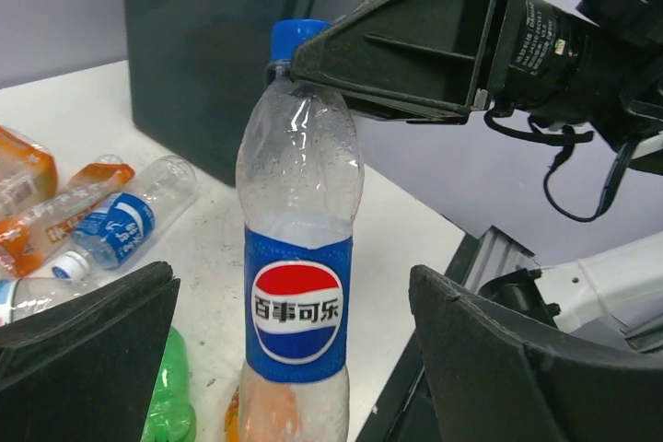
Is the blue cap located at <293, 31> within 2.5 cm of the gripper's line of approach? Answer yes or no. no
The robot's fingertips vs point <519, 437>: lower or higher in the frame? higher
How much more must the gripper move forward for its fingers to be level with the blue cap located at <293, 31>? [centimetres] 9.4 cm
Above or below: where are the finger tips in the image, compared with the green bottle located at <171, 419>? above
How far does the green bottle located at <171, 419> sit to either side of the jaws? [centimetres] left: 10.2 cm
